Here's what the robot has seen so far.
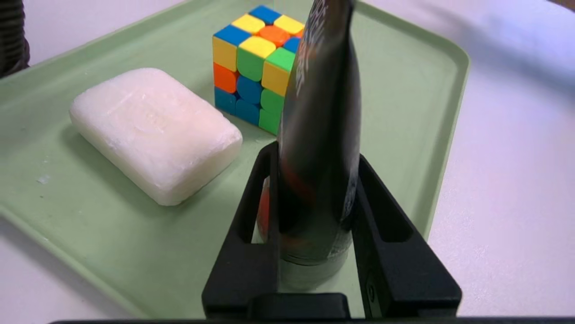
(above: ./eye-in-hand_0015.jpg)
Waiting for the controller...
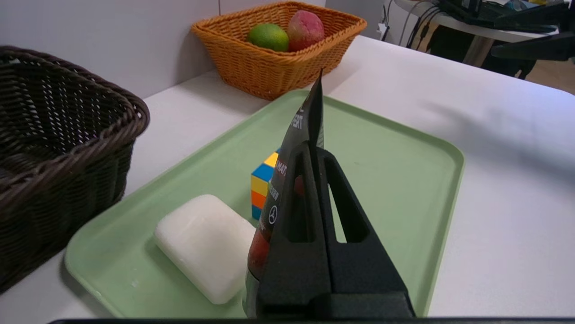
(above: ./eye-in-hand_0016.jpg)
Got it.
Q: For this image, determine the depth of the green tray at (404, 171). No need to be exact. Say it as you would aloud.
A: Thirty-five centimetres
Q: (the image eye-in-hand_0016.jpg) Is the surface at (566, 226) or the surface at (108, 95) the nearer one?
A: The surface at (108, 95)
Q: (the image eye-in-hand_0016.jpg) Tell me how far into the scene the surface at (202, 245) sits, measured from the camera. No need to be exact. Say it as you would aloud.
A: Twenty-two centimetres
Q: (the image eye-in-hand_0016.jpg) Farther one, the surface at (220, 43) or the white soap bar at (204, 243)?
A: The surface at (220, 43)
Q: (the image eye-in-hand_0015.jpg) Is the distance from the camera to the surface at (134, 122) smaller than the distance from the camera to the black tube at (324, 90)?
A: No
